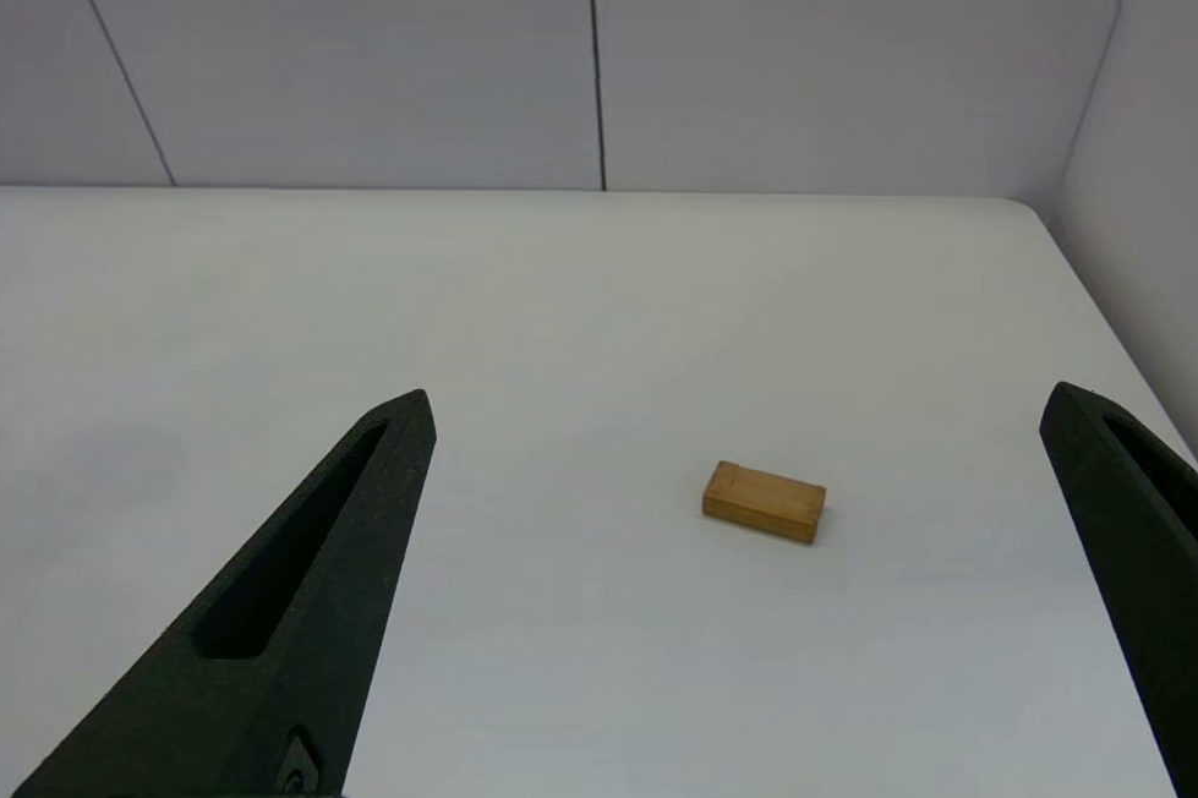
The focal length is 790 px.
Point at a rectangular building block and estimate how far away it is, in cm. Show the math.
Pixel: (761, 499)
Opposite edges: (708, 486), (819, 516)
Span in pixels = √((819 - 708)² + (516 - 486)²) = 115 px
Actual span ≈ 5.4 cm
Distance from the camera = focal length · actual span / span in pixels = 790 · 5.4 / 115 = 37.1 cm
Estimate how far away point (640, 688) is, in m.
0.316
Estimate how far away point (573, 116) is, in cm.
62.2
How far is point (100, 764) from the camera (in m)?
0.065
